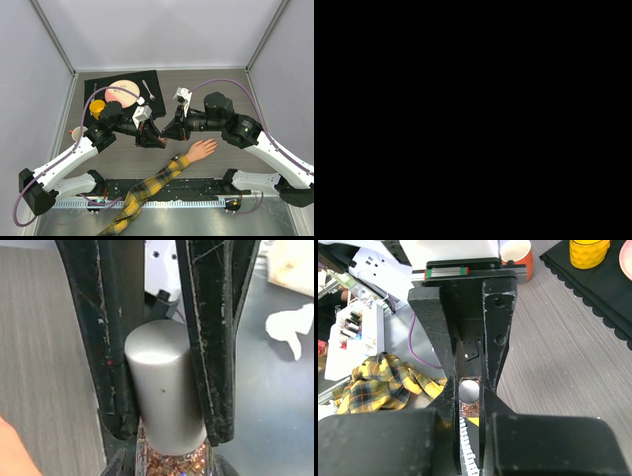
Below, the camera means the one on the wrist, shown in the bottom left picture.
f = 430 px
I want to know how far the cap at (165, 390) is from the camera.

Approximately 0.088 m.

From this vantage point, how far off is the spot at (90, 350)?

0.088 m or so.

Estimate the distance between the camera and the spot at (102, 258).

Somewhere near 0.084 m.

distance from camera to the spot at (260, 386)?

Looks like 0.619 m.

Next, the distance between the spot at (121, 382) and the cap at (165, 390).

It comes to 0.010 m.

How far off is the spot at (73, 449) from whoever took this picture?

It's roughly 0.477 m from the lens.

